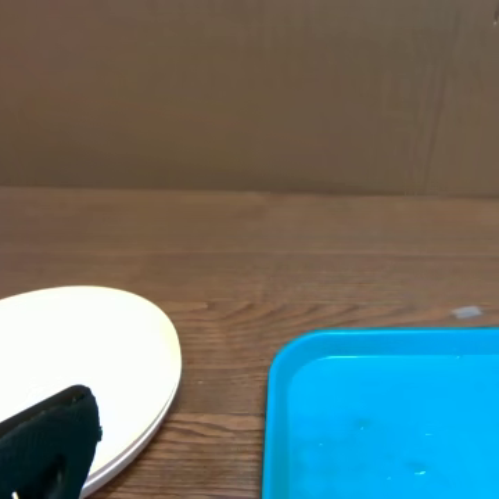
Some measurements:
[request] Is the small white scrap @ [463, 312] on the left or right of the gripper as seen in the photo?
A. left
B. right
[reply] B.
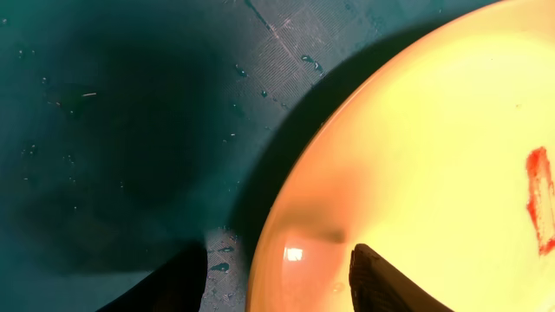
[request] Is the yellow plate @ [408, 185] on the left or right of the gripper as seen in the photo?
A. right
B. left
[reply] A.
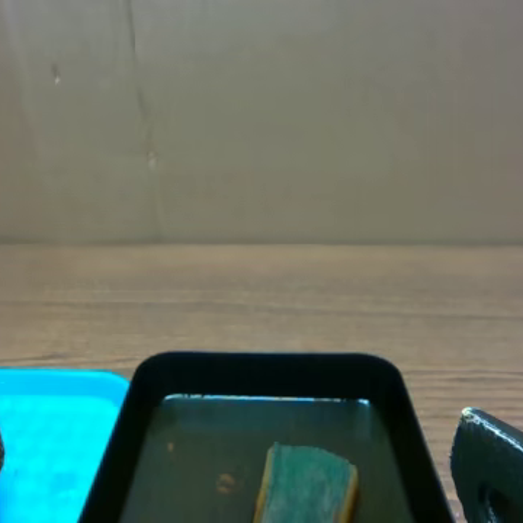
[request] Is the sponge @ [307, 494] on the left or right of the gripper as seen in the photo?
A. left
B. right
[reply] B.
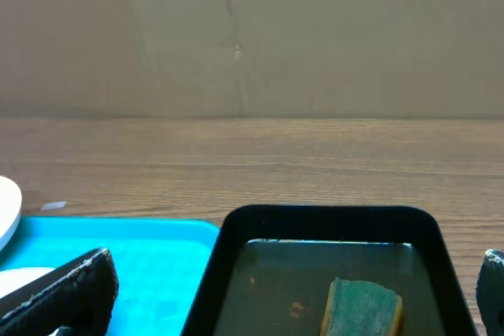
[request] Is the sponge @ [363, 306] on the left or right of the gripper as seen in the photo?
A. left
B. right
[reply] B.
